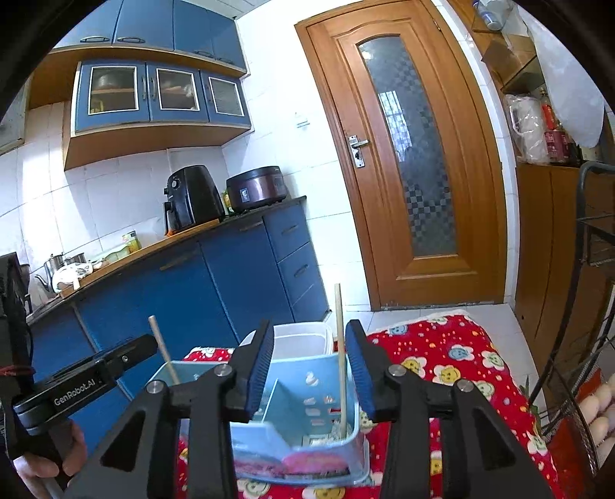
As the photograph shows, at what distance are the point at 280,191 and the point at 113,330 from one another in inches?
39.44

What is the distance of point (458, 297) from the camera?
3.817 ft

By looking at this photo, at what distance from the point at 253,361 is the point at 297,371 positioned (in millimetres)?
109

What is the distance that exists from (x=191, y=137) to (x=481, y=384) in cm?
149.3

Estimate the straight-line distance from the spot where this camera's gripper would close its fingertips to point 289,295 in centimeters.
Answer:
106.9

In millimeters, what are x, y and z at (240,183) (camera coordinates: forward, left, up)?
(1120, 347, 425)

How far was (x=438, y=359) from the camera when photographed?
0.272 m

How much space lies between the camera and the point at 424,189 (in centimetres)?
106.2

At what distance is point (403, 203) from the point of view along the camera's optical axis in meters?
1.136

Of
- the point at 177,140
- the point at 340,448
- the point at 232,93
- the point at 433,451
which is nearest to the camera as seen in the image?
the point at 340,448

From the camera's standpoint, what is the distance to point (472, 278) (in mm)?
1088

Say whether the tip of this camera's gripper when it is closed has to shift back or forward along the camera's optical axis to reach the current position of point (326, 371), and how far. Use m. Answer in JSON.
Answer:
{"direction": "forward", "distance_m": 0.043}

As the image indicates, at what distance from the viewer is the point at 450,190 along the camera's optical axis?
100.0 centimetres

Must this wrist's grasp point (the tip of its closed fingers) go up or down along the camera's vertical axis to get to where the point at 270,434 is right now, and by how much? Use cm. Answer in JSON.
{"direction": "down", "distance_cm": 7.0}

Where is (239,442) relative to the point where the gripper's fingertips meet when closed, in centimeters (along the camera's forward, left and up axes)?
(0.2, 5.1, -9.2)

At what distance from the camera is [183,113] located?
82.6 cm

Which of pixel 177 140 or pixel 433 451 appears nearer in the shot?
pixel 433 451

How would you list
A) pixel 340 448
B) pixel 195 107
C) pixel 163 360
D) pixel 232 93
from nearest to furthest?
pixel 340 448 < pixel 163 360 < pixel 195 107 < pixel 232 93

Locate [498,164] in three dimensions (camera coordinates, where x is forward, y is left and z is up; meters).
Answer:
(0.807, -0.950, 0.512)

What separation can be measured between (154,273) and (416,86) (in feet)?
4.557

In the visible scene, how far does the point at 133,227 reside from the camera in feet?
2.980

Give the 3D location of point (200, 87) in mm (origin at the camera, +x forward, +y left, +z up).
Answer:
(890, 581, 964)

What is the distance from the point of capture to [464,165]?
907 millimetres

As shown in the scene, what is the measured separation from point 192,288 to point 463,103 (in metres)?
1.445

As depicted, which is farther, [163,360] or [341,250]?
[341,250]

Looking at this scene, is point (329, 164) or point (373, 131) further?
point (329, 164)

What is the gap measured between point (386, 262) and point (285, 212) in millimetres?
626
